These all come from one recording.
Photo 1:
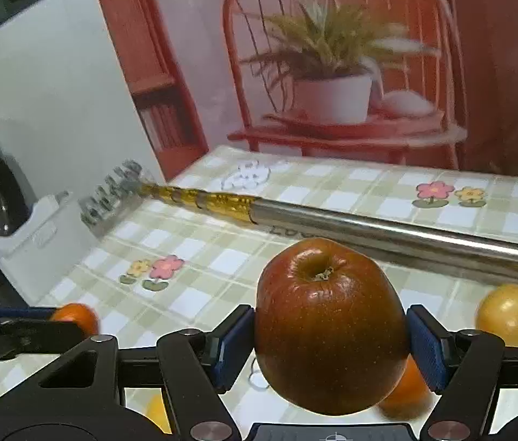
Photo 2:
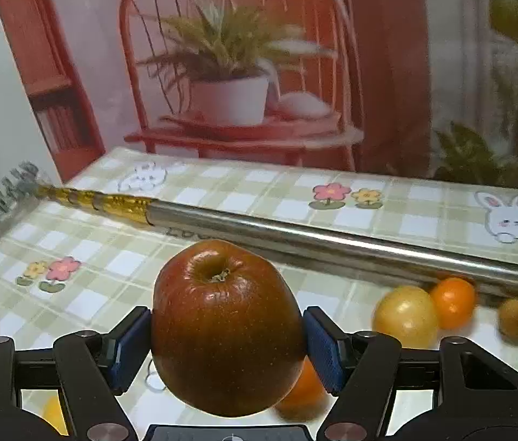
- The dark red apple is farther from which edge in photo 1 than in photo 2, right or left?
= left
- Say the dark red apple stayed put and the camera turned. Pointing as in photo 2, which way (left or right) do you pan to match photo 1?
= left
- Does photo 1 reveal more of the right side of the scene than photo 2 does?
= no
